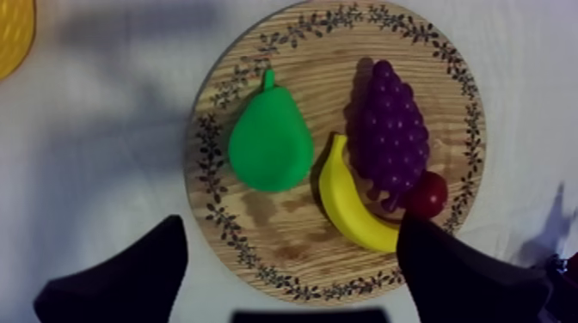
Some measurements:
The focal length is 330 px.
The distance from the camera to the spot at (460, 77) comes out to 320 mm.
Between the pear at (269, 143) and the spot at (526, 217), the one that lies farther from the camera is the spot at (526, 217).
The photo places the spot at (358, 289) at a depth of 363 mm.
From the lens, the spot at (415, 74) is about 314 mm away.
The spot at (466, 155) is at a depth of 345 mm.
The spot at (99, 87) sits 274 mm from the camera.
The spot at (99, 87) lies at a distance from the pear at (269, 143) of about 175 mm.
